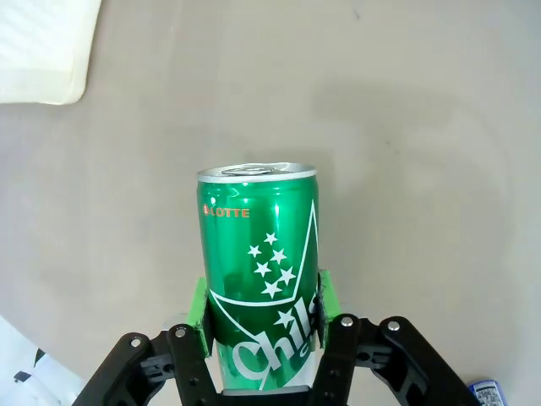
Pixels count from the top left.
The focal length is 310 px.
Q: Which is the more distant of the surface at (418, 207) and the surface at (43, 225)?
A: surface at (43, 225)
Q: Which is the more distant of the surface at (93, 260) and the green can at (258, 271)?
A: surface at (93, 260)
Q: Which is the more distant of the surface at (353, 188) and the surface at (29, 155)?
A: surface at (29, 155)
Q: Which is the more distant of the surface at (511, 297) and the surface at (103, 200)?
A: surface at (103, 200)
Q: What's the as-the-crow-flies distance from the surface at (93, 260) to the surface at (418, 207)? Use millimetres. No need to be exact. Just the number.
A: 257
